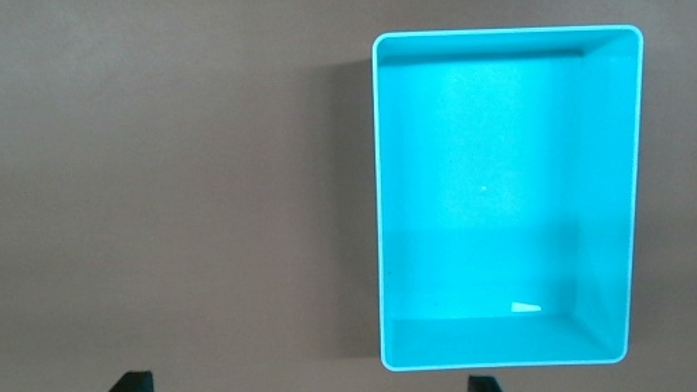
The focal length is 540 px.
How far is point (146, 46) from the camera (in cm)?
56.8
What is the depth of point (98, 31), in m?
0.566
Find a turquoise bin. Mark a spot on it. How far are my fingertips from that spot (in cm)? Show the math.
Where the fingertips would meet: pixel (316, 387), depth ≈ 16.4 cm
Turquoise bin: pixel (508, 127), depth ≈ 57.3 cm
Forward = object depth − fingertip depth = 57.3 − 16.4 = 40.9 cm
Right of the fingertips ≈ 18.0 cm
Down from the fingertips ≈ -13.0 cm
Total distance = √(forward² + right² + down²) = √(40.9² + 18.0² + (-13.0)²) = 46.5 cm
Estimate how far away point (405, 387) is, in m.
0.617
